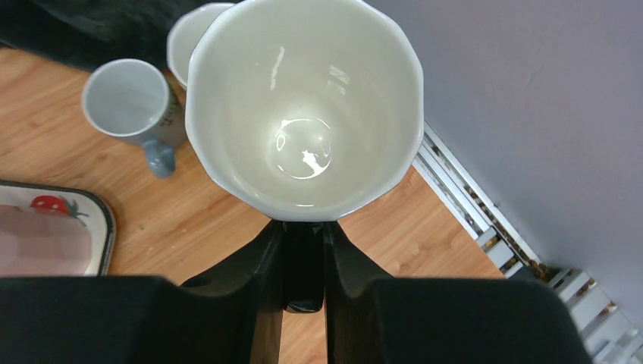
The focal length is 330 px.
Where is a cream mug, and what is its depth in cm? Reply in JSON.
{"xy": [303, 106], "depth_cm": 13.9}
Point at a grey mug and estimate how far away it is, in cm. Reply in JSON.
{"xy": [125, 99], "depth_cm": 29.6}
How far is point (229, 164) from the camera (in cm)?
11.5
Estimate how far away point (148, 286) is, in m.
0.033
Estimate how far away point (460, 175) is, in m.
0.414
